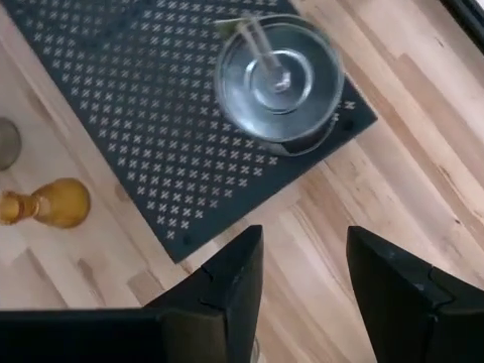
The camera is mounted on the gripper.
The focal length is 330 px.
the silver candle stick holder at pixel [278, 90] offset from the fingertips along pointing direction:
0.105 m
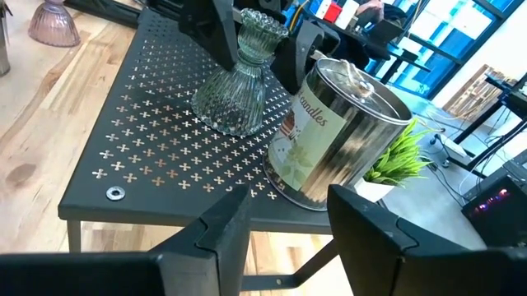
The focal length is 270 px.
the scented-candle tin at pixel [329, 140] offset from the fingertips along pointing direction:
0.065 m
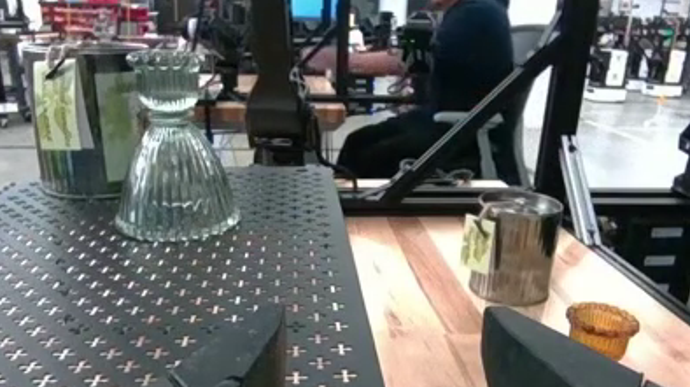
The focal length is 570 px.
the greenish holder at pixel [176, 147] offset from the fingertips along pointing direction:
0.205 m
